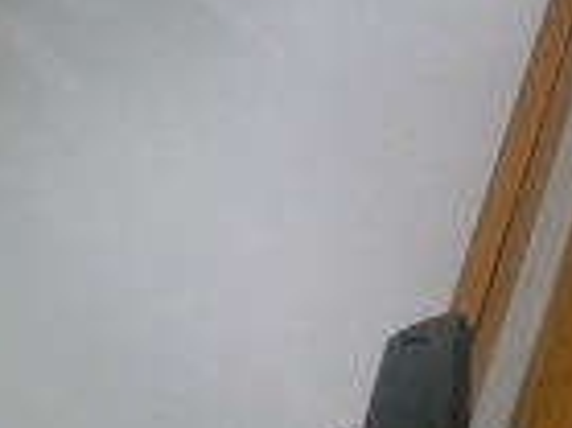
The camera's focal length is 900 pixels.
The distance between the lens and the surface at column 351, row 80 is 20.9 cm.
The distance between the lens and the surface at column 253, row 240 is 21.1 cm.
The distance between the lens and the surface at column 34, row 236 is 24.3 cm.
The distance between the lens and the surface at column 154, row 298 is 22.1 cm.
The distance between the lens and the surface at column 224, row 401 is 20.5 cm.
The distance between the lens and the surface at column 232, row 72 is 22.5 cm.
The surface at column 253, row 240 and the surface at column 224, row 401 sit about 3.7 cm from each other.
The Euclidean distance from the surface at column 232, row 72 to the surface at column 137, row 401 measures 8.0 cm.
